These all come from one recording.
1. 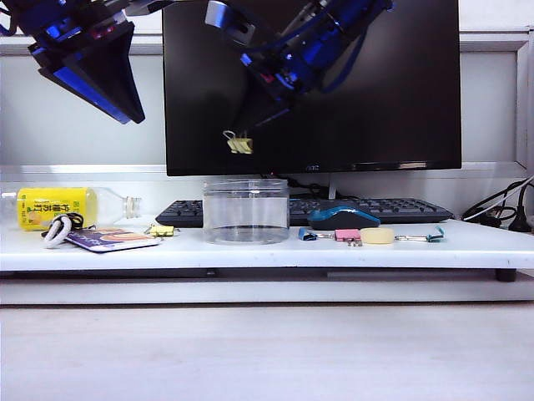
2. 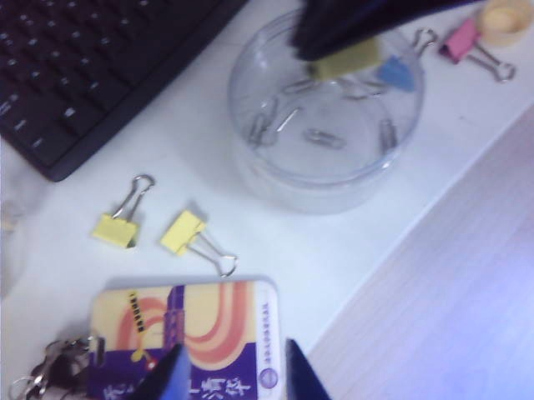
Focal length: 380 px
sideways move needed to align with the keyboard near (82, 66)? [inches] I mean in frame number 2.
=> left by 4.8 inches
